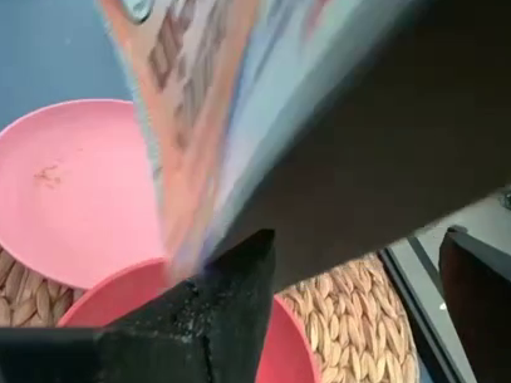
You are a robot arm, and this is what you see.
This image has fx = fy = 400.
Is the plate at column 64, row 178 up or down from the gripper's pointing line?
In gripper coordinates, pointing straight at the plate at column 64, row 178 requires the gripper to move down.
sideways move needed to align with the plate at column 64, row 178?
Seen from the wrist camera, the plate at column 64, row 178 is offset from the fingertips by 0.213 m left.
